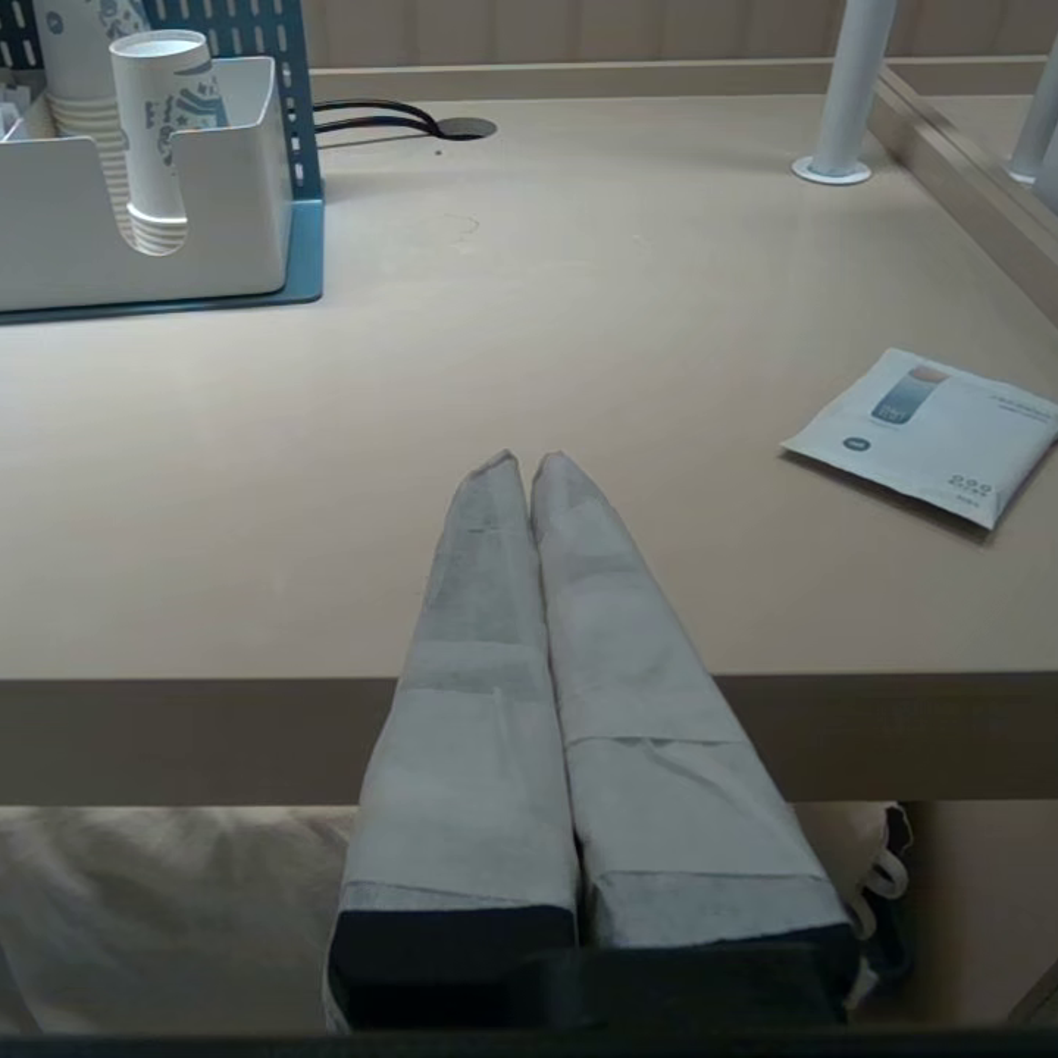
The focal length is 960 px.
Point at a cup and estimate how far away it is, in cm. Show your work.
Location: (166, 85)
Endpoints: (123, 133), (226, 117)
Apparent span = sqrt((226 - 123)^2 + (133 - 117)^2) = 104 px
Actual span: about 5.6 cm
Depth = focal length * actual span / apparent span = 960 * 5.6 / 104 = 51.7 cm
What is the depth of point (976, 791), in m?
0.41
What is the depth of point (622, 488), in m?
0.44
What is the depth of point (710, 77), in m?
0.85
